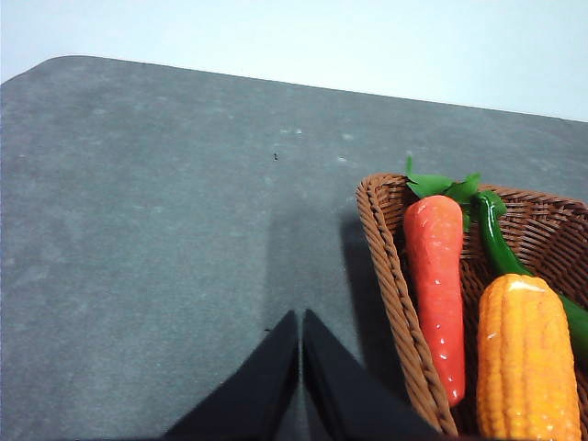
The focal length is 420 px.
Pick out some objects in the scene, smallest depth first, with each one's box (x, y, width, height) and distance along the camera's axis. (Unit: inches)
yellow corn cob: [477, 274, 104, 167]; 7.5 in
red carrot: [403, 195, 62, 211]; 11.1 in
green chili pepper: [473, 190, 115, 178]; 12.6 in
brown wicker basket: [356, 174, 232, 266]; 13.8 in

